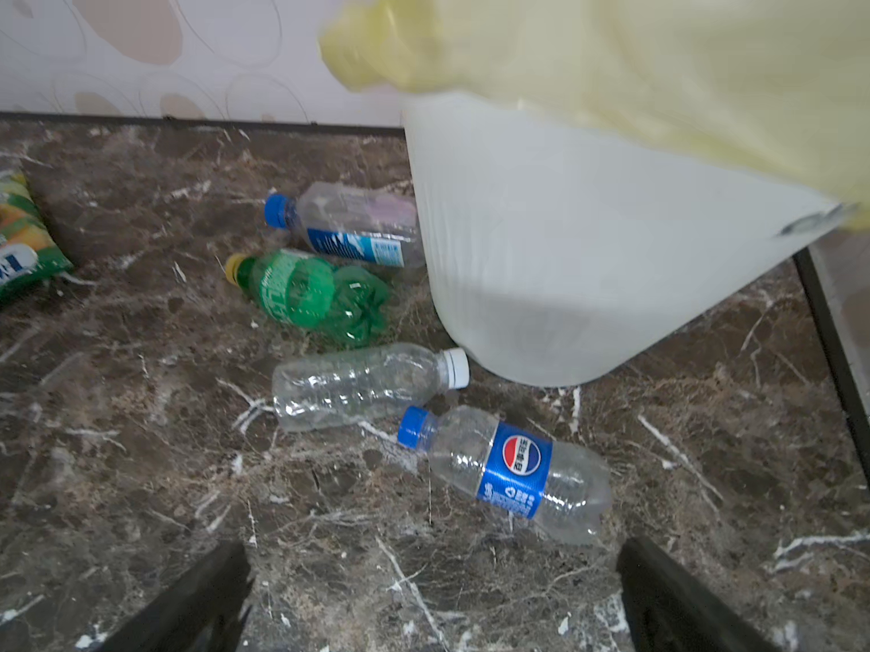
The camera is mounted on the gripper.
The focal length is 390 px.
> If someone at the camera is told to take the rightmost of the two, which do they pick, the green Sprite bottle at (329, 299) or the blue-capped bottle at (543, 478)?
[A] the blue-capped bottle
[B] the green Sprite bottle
[A] the blue-capped bottle
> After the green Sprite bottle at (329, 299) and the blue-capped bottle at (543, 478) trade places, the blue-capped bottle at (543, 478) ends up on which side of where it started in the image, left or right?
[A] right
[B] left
[B] left
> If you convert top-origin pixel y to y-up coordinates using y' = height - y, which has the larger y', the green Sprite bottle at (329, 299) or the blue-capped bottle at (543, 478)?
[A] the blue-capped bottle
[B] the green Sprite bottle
[B] the green Sprite bottle
